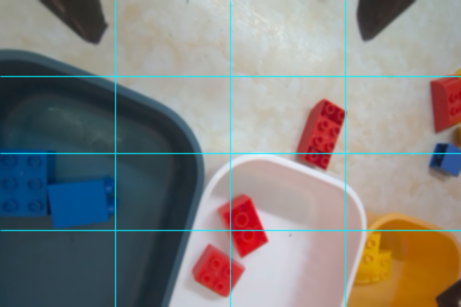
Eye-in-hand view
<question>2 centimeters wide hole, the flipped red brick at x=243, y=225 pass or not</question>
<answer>no</answer>
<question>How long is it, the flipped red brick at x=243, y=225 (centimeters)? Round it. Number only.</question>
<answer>5</answer>
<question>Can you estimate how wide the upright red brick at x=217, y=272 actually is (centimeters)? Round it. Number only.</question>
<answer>5</answer>
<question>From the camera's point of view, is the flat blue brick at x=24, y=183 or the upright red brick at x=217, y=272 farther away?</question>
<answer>upright red brick</answer>
